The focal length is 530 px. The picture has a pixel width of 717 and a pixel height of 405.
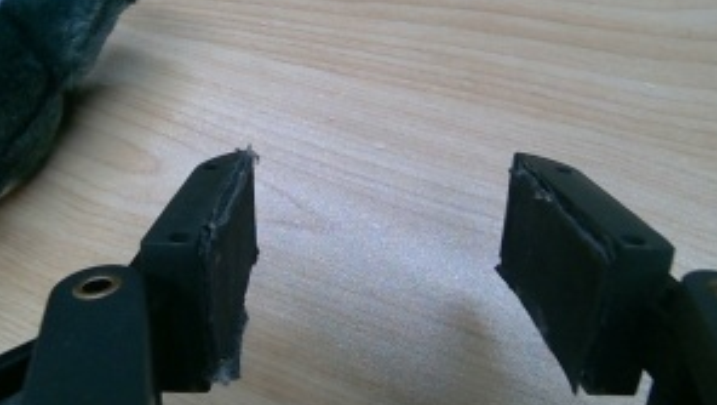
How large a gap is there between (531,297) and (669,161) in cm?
7.6

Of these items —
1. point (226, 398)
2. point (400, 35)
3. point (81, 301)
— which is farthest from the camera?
point (400, 35)

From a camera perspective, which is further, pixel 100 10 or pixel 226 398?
pixel 100 10

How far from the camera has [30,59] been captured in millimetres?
123

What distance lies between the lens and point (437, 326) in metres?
0.12

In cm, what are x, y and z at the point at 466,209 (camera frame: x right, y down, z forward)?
(2.7, 0.2, 13.4)

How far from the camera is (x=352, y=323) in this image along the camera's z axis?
12.0 cm

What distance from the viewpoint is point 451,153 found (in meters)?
0.14

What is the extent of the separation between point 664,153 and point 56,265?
0.521ft

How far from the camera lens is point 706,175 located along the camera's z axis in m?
0.14

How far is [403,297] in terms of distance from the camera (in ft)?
0.40

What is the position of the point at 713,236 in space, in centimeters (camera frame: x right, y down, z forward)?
(8.5, 0.8, 12.9)

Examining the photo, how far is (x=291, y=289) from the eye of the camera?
124 millimetres

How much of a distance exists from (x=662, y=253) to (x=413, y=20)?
12.1cm

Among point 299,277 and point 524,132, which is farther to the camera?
point 524,132

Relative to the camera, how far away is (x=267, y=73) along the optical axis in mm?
158

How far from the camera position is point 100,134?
0.486ft

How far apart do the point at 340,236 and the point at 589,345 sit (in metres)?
0.07

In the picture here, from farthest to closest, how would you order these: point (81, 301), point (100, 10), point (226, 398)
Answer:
point (100, 10) → point (226, 398) → point (81, 301)

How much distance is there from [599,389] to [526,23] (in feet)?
0.41

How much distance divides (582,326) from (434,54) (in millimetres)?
105

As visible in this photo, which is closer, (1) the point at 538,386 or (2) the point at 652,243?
(2) the point at 652,243

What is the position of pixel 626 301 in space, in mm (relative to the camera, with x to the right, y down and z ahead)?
(36, 13, 73)
